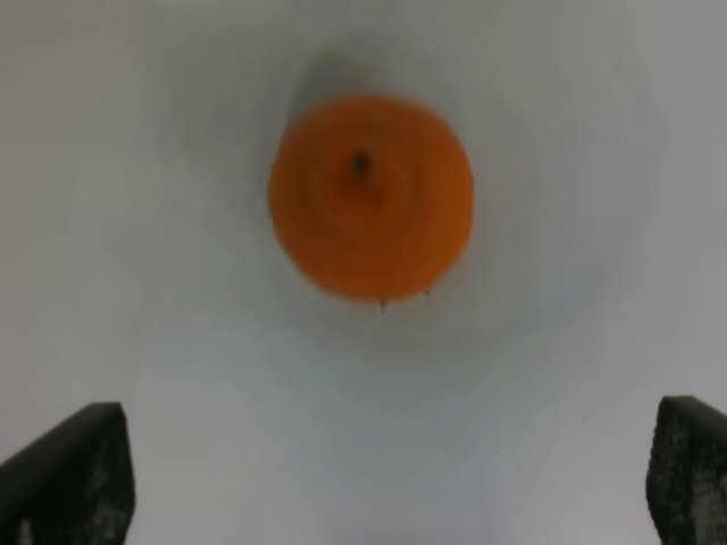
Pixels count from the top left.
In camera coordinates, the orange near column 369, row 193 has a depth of 9.3 inches.
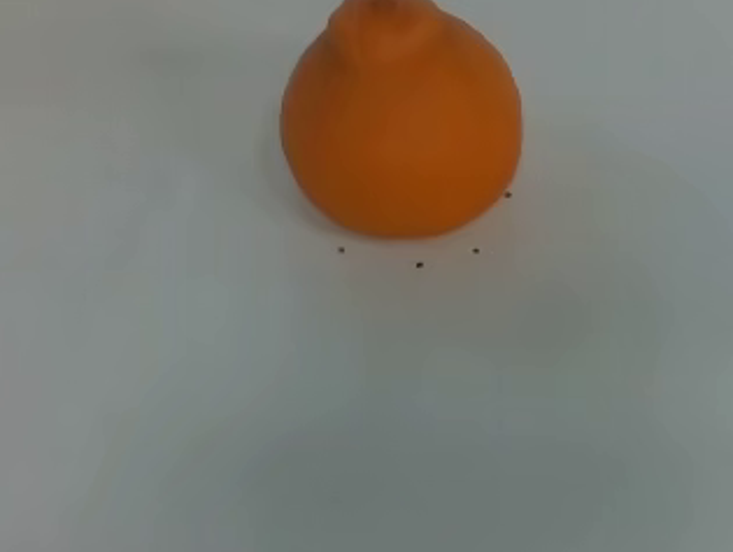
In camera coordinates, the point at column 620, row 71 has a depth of 21.8 inches.
